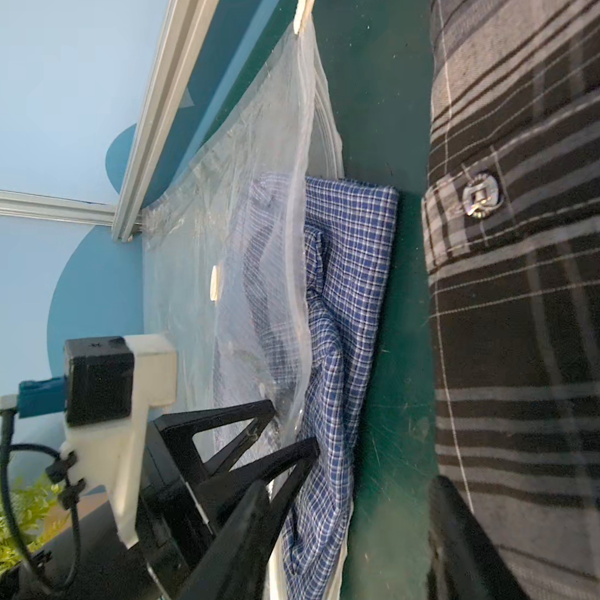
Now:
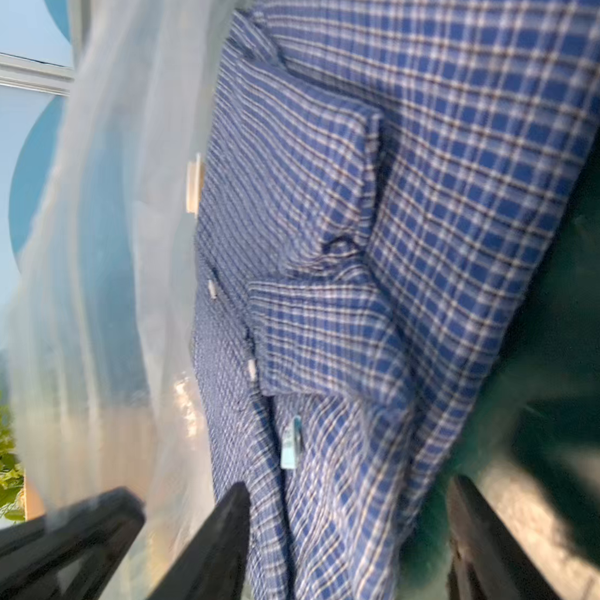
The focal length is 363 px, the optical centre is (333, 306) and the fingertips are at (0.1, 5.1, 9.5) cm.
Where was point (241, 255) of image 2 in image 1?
[250, 315]
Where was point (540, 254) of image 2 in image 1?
[381, 293]
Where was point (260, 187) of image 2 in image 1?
[264, 272]
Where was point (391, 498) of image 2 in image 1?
[337, 403]
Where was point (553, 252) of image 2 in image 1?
[385, 294]
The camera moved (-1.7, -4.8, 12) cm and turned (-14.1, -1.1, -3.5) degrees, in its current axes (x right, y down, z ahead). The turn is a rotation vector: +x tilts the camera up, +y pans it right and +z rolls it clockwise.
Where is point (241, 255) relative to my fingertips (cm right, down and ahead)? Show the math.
In image 1: (250, 315)
Lens distortion: small, but non-square pixels can throw off triangulation
Depth ≈ 19.1 cm
Right of the camera ≈ -4.9 cm
Down from the camera ≈ -2.5 cm
Offset = (right, down, depth) − fingertips = (-4.9, -2.5, 19.1) − (0.1, 5.1, 9.5) = (-5.0, -7.6, 9.6) cm
Would the fingertips close on that exact spot? no
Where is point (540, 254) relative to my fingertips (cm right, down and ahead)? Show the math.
In image 1: (381, 293)
Lens distortion: small
Without the rotation = (381, 293) rotated by (14.1, 1.1, 3.5) degrees = (394, 204)
Disparity in x = 394 − 540 = -146 px
Pixels from centre = 394 − 333 = 61 px
Depth = (focal length × move right − pixels from centre × move ahead) / disparity = (363 × (-1.7) − 61 × 12) / (-146) = (-617.1 − 732) / (-146) = -1349.1 / (-146) = 9.2 cm
Right of the camera = (x − centre x) × depth / focal length = (540 − 333) × 9.2 / 363 = 5.2 cm
Down from the camera = (y − centre y) × depth / focal length = (254 − 306) × 9.2 / 363 = -1.3 cm
Offset = (right, down, depth) − fingertips = (5.2, -1.3, 9.2) − (0.1, 5.1, 9.5) = (5.1, -6.4, -0.3) cm
Would the fingertips close on that exact spot? no
